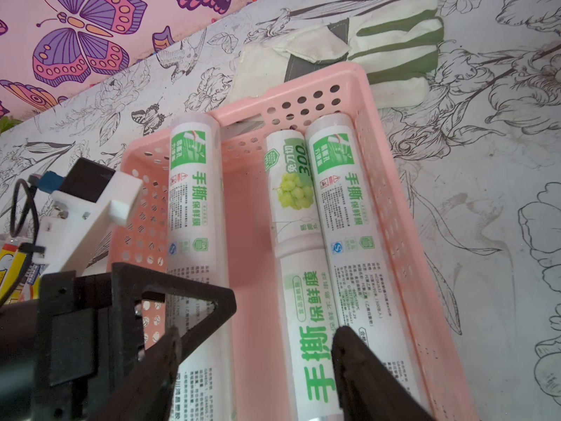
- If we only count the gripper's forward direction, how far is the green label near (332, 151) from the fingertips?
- Approx. 15 centimetres.
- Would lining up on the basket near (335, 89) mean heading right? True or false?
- true
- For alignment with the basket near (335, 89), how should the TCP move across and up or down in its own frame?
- It's 7 centimetres to the right and 8 centimetres up in the gripper's frame.
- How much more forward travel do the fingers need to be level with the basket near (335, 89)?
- I'd say 17 centimetres.
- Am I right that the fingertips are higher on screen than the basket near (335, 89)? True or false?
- False.
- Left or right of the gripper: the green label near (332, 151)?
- That's right.
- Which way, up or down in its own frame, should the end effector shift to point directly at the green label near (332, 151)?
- It's up in the gripper's frame.
